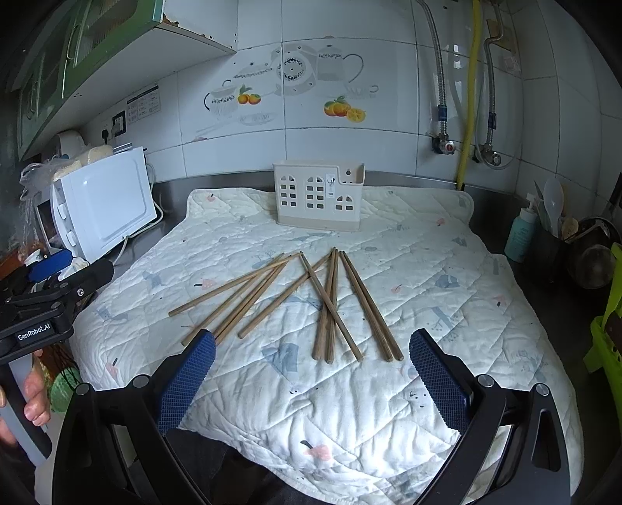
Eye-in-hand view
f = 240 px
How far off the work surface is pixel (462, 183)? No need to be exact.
Its height is 11cm.
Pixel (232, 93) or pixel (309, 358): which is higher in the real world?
Pixel (232, 93) is higher.
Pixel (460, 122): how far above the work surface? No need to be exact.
It's 27cm up.
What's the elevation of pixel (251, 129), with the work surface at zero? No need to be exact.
It's 22cm up.
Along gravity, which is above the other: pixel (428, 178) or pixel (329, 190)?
It's pixel (428, 178).
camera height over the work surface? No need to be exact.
It's 22cm up.
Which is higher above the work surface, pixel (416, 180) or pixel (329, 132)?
Pixel (329, 132) is higher.
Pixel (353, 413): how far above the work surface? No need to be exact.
Its height is 0cm.
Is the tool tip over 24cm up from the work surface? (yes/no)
no
